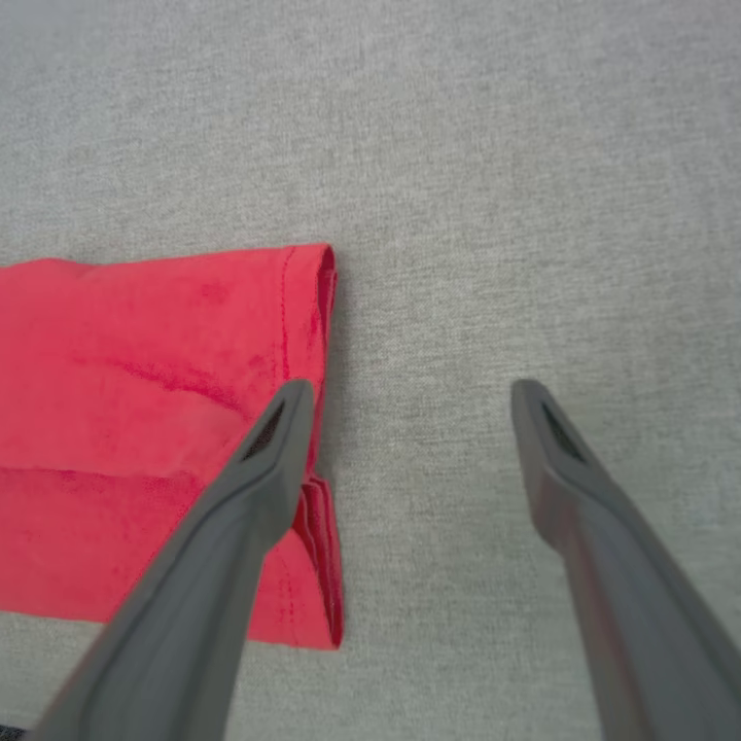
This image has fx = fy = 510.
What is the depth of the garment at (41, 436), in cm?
20.5
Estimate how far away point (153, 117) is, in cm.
21.5
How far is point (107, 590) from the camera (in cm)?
18.8
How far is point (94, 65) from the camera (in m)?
0.23
